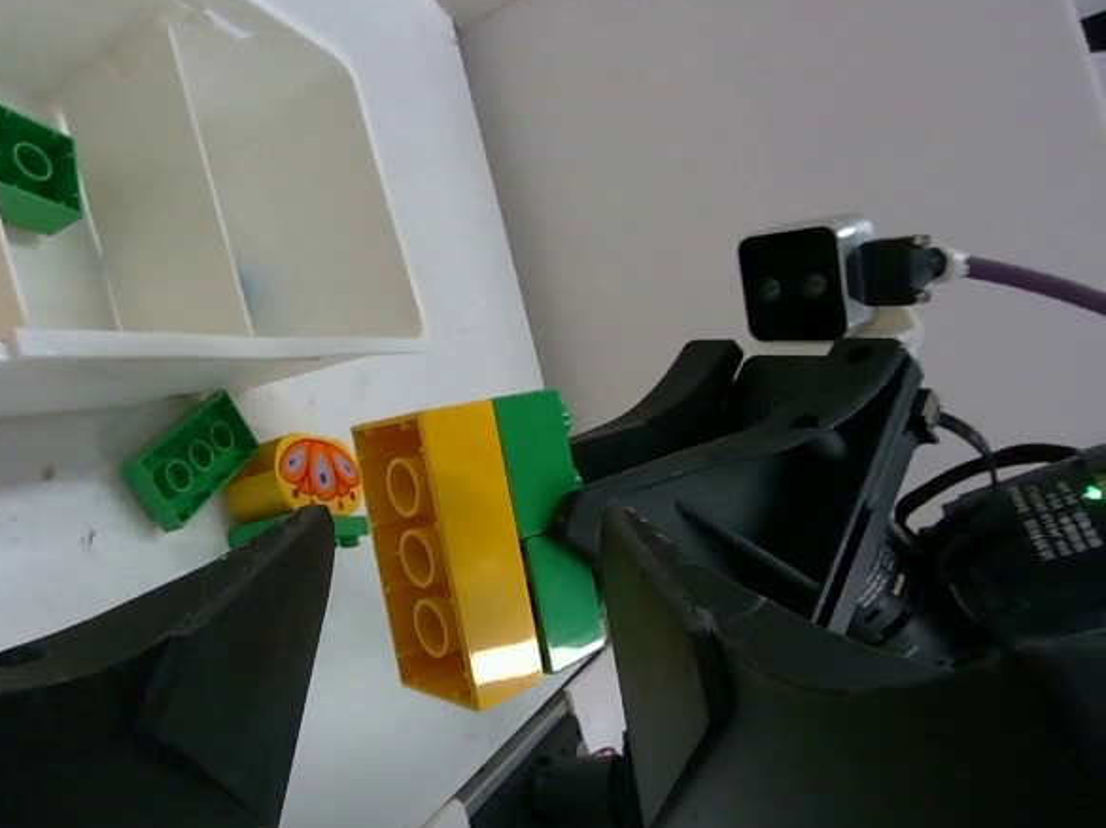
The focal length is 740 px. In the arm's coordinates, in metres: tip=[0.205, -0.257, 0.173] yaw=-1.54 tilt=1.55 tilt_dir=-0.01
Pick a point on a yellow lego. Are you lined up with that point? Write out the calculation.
Yellow lego: at (445, 534)
Going straight down, the gripper lands at: (448, 529)
Offset right in the image ~ 0.001 m
Offset up in the image ~ 0.000 m
Image right, in the arm's axes = (cos(yaw), sin(yaw)) = (cos(-1.54), sin(-1.54)) = (0.031, -1.000)
Image up, in the arm's axes = (-sin(yaw), cos(yaw)) = (1.000, 0.031)
Move = offset right * image right + offset up * image up = 0.001 * (0.031, -1.000) + 0.000 * (1.000, 0.031) = (0.000, -0.001) m
New position = tip + move = (0.205, -0.257) + (0.000, -0.001) = (0.205, -0.258) m
Distance to move = sqrt(0.000**2 + (-0.001)**2) = 0.001 m
Lined up (within 0.02 m)? 0.001 < 0.02, so yes
